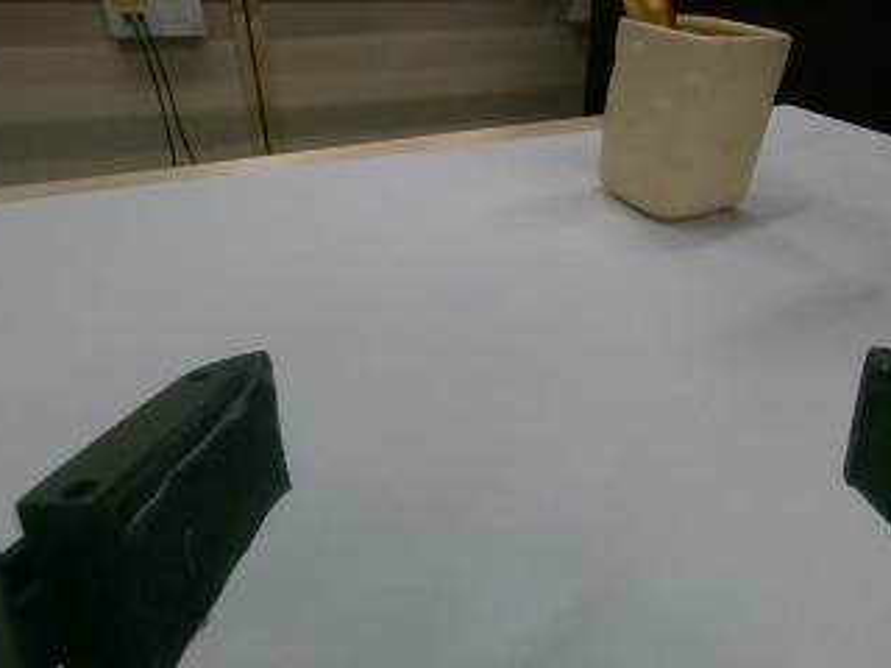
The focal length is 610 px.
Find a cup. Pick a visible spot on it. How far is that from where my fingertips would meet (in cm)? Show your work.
Where the fingertips would meet: pixel (556, 375), depth ~ 11.4 cm
Cup: pixel (686, 118), depth ~ 34.3 cm
Ahead = object depth - fingertip depth = 34.3 - 11.4 = 22.9 cm
Right of the fingertips ~ 9.4 cm
Down from the fingertips ~ -13.1 cm
Straight-line distance = sqrt(ahead**2 + right**2 + down**2) = sqrt(22.9**2 + 9.4**2 + (-13.1)**2) = 28.0 cm
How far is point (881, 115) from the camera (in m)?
0.856
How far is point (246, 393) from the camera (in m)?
0.075
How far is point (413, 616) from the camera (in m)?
0.162
